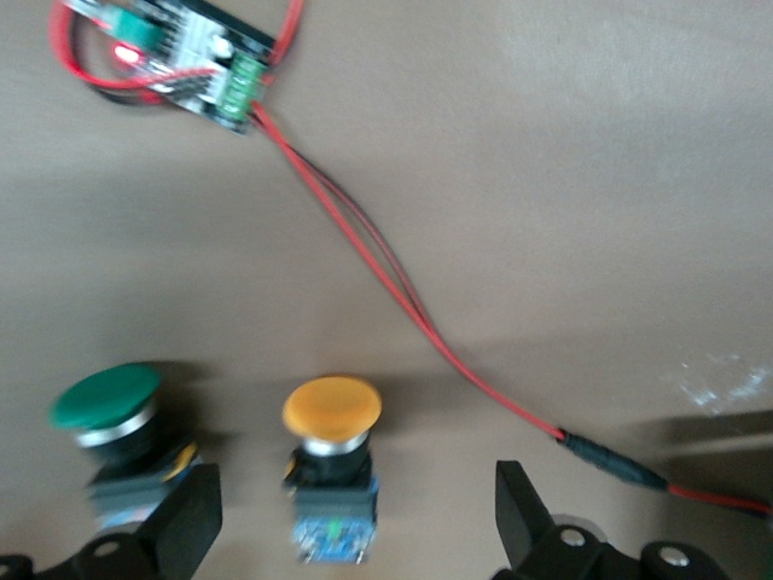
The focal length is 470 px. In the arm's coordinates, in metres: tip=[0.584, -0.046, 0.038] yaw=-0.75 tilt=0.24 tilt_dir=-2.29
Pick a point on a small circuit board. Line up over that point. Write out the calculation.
Small circuit board: at (181, 54)
Where the gripper would land: (363, 432)
Offset right in the picture ≈ -0.057 m
Offset up in the picture ≈ 0.139 m
Picture right, in the arm's axes = (cos(yaw), sin(yaw)) = (cos(-0.75), sin(-0.75)) = (0.732, -0.682)
Picture up, in the arm's axes = (-sin(yaw), cos(yaw)) = (0.682, 0.732)
Move = offset right * picture right + offset up * picture up = -0.057 * (0.732, -0.682) + 0.139 * (0.682, 0.732) = (0.053, 0.141) m
Goal = tip + move = (0.584, -0.046) + (0.053, 0.141) = (0.637, 0.095) m
Distance to move = sqrt(0.053^2 + 0.141^2) = 0.151 m
Lined up before the move (within 0.02 m)? 0.151 >= 0.02, so no
